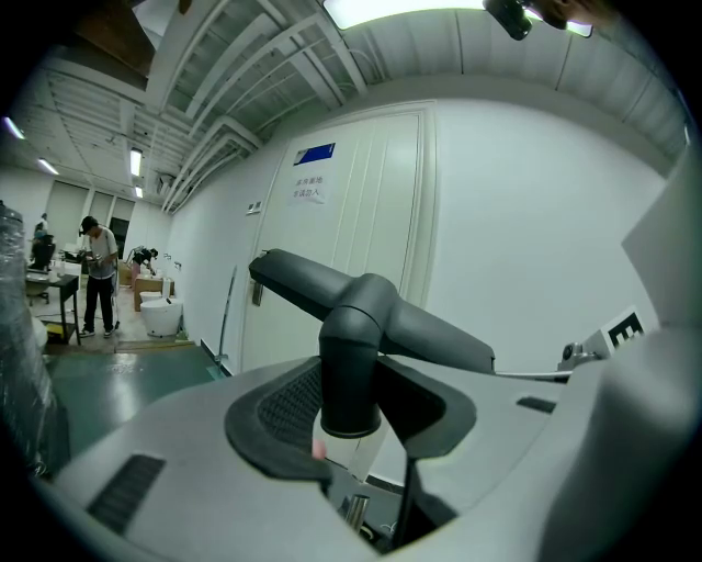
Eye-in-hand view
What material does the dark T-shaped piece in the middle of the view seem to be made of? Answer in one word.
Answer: Plastic
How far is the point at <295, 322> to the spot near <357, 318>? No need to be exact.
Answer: Approximately 797 millimetres.
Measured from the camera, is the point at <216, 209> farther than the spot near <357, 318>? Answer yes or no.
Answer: Yes.
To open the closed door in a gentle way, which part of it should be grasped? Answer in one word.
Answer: Handle
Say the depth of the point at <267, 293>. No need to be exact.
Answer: Approximately 916 millimetres.
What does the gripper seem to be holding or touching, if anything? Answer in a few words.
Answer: A dark grey T-shaped object
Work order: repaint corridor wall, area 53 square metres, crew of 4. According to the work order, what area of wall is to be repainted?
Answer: 53 square metres
